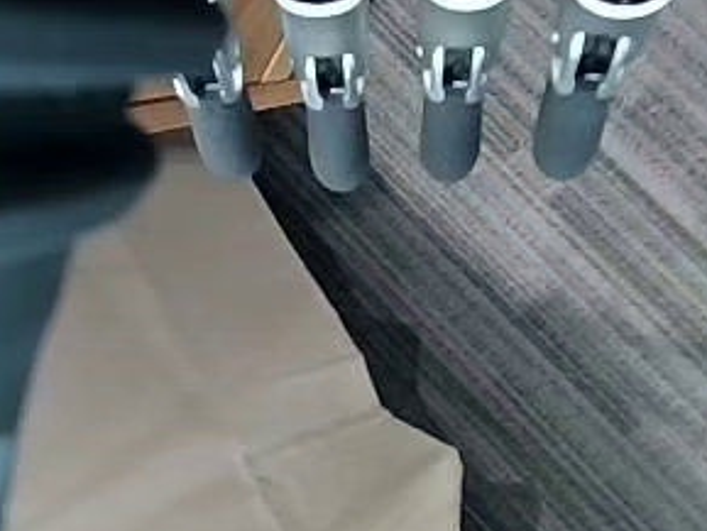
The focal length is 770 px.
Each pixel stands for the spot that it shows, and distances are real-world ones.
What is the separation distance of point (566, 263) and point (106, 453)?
38.8 centimetres

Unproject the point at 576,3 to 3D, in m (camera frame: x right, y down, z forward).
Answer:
(0.039, -0.046, 0.138)

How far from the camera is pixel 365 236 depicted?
727mm

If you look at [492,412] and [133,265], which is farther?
[492,412]

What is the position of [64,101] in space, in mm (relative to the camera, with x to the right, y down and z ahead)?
(-23, -13, 63)

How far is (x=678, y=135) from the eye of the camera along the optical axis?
56.7 cm

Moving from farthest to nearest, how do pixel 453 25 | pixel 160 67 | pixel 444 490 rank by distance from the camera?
pixel 444 490 → pixel 453 25 → pixel 160 67

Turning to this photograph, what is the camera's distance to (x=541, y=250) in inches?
25.21

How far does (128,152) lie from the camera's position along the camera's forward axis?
0.070 meters

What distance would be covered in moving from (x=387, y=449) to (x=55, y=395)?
0.219 meters

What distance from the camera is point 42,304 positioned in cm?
7.1

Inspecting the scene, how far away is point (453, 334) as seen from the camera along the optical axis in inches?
27.87

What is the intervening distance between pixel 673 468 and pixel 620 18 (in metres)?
0.586

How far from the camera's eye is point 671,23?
0.550m

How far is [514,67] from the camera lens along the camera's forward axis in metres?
0.606

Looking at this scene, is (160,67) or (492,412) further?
(492,412)

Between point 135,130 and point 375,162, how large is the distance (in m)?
0.627

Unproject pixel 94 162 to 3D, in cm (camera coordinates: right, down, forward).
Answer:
(-2.2, -0.9, 6.7)

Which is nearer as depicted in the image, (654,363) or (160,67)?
(160,67)

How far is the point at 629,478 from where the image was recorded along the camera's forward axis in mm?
658

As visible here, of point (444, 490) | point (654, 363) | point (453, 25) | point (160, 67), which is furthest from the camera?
point (654, 363)

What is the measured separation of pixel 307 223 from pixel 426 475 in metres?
0.327

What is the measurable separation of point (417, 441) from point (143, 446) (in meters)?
0.193
